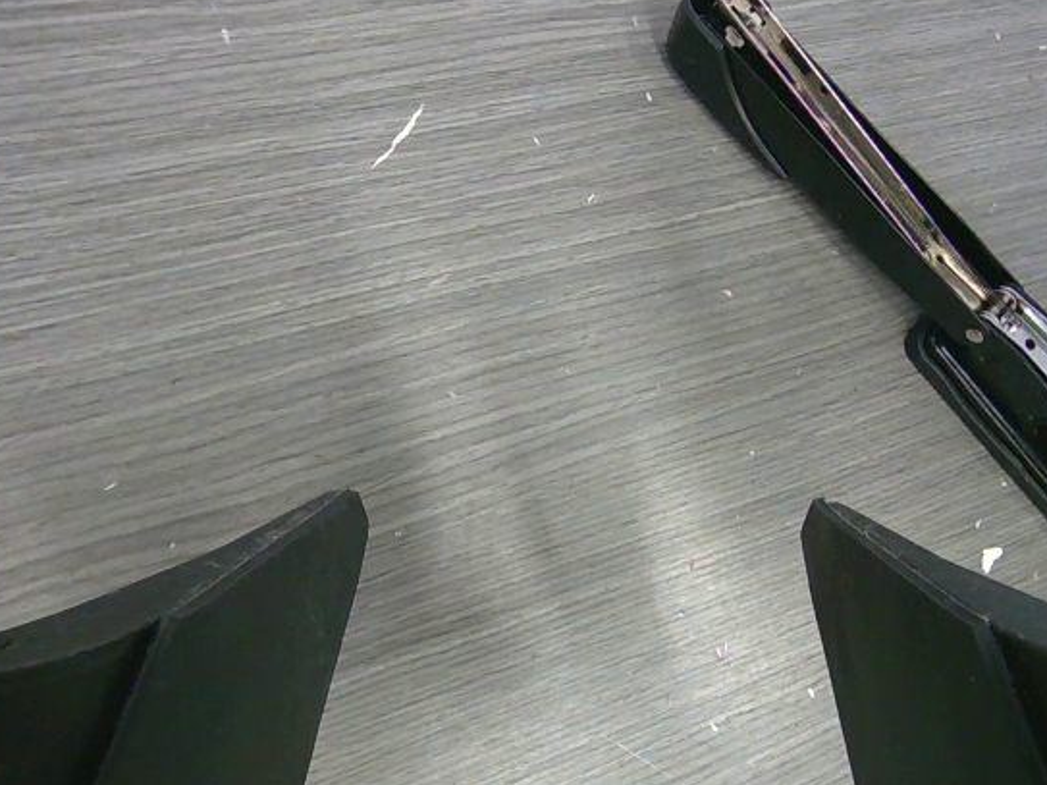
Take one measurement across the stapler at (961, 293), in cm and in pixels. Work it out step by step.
Actual size ≈ 3.8 cm
Endpoints: (907, 342), (997, 261)
Size in the image = √((997 − 907)² + (342 − 261)²) = 121 px
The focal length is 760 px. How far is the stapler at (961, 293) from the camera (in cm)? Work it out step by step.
Distance = focal length × actual size / size in the image = 760 × 3.8 / 121 = 23.9 cm
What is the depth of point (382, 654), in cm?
20.8
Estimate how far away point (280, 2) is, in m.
0.223
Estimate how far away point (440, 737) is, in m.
0.209
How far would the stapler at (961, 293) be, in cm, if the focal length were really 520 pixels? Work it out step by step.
Distance = focal length × actual size / size in the image = 520 × 3.8 / 121 = 16.3 cm
